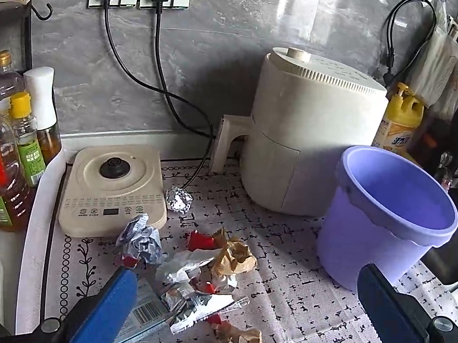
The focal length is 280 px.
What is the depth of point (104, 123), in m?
0.493
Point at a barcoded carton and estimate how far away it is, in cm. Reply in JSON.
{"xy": [149, 311], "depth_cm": 28.5}
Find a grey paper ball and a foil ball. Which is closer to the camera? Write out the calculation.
Grey paper ball: pixel (142, 242), depth ≈ 33.1 cm
Foil ball: pixel (178, 201), depth ≈ 42.3 cm
Comparison: 33.1 < 42.3
Closer to the camera: grey paper ball
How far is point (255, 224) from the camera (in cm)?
46.6
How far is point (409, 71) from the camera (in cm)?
62.0
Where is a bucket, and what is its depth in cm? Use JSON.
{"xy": [386, 217], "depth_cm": 27.8}
